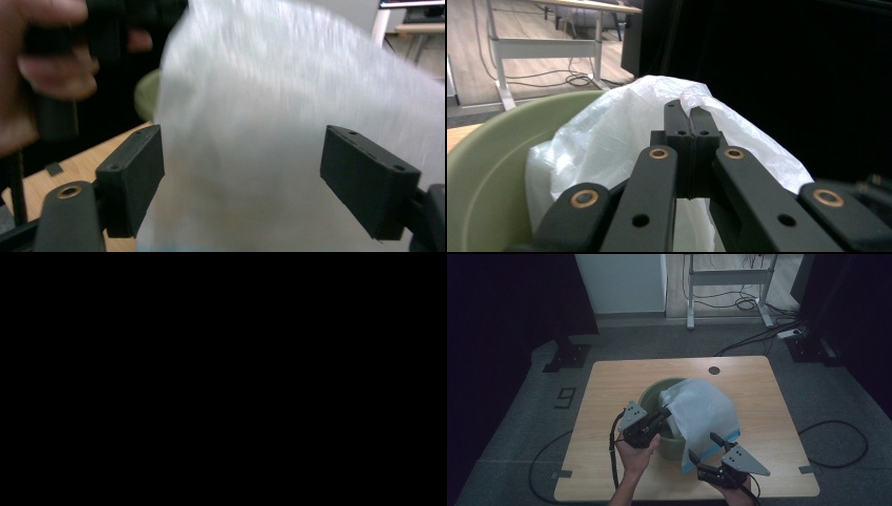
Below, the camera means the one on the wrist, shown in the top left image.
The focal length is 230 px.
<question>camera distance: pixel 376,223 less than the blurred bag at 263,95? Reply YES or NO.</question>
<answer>YES</answer>
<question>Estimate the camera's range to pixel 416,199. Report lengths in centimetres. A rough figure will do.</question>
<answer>7 centimetres</answer>
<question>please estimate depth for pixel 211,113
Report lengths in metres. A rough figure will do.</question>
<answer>0.14 metres</answer>
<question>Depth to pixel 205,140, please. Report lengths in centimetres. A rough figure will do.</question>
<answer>15 centimetres</answer>
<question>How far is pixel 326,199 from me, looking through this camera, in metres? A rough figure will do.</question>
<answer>0.15 metres</answer>
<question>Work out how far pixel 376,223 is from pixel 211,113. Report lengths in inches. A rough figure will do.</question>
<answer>4 inches</answer>
